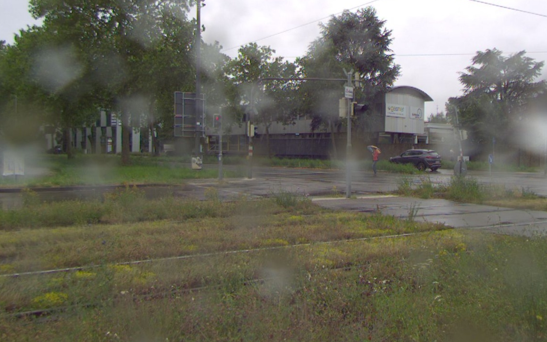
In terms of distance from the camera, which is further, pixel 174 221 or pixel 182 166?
pixel 182 166

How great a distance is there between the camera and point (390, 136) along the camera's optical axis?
61711 millimetres

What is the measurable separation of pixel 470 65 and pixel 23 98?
6288cm

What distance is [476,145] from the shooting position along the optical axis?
50487mm

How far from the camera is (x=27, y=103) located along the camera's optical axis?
38.3 meters

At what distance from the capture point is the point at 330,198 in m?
13.3

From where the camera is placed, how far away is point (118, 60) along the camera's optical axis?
1340 inches

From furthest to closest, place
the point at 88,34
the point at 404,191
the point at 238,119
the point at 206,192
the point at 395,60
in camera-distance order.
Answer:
the point at 238,119 > the point at 395,60 > the point at 88,34 > the point at 404,191 > the point at 206,192

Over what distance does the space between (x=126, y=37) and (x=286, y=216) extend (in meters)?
29.2

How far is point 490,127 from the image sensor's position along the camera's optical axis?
1985 inches

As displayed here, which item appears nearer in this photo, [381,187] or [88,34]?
[381,187]

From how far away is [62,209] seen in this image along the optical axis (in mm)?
9436

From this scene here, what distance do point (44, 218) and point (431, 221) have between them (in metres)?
7.26

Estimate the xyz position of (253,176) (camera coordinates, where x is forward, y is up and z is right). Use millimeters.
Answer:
(23540, -240, -983)

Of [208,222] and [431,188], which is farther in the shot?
[431,188]

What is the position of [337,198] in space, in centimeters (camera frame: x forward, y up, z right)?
(1313, -74, 177)

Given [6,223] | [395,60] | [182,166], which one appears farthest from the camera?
[395,60]

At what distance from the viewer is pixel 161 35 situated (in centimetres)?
3235

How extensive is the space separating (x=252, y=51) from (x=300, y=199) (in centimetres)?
4635

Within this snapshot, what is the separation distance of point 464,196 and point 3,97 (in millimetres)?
51022

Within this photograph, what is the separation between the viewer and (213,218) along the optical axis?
920cm

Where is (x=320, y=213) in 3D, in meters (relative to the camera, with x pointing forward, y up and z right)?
(10.08, -0.85, 1.01)

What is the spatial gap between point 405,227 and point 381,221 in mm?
484
